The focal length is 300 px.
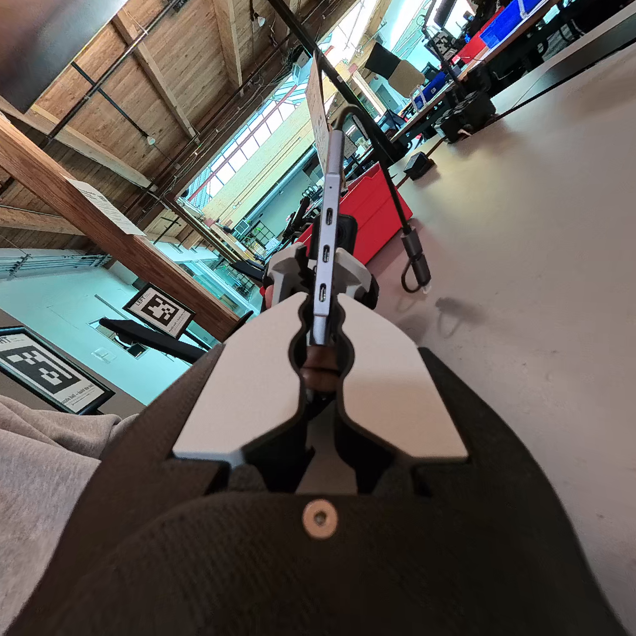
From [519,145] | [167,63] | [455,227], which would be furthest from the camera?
[167,63]

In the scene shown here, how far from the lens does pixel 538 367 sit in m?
0.150

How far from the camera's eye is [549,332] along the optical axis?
0.523 feet

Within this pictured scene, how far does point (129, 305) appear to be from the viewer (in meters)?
1.554

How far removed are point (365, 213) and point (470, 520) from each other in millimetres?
472

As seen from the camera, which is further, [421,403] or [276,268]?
[276,268]

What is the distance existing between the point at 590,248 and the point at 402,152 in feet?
14.589

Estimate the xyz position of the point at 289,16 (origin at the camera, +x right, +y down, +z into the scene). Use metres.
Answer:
(-0.131, -1.392, 1.355)

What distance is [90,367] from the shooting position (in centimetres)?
365.8

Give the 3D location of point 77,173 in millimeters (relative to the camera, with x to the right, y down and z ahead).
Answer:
(-3406, -2051, 4241)

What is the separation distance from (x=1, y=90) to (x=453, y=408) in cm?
277.2

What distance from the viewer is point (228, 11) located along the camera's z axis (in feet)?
12.112

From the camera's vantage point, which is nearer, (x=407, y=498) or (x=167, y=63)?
(x=407, y=498)

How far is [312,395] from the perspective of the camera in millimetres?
249

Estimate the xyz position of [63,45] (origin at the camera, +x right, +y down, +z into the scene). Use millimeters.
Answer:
(-1450, -1555, 1695)

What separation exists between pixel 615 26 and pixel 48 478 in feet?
2.796

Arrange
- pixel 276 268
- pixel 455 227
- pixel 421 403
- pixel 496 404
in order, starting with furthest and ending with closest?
pixel 455 227
pixel 276 268
pixel 496 404
pixel 421 403

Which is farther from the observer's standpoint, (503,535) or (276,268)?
(276,268)

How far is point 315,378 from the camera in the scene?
23.4 cm

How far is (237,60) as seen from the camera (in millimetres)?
4657

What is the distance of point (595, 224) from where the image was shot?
18.7 cm

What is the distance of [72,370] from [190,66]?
17.516 ft

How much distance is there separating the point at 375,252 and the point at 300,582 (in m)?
0.491
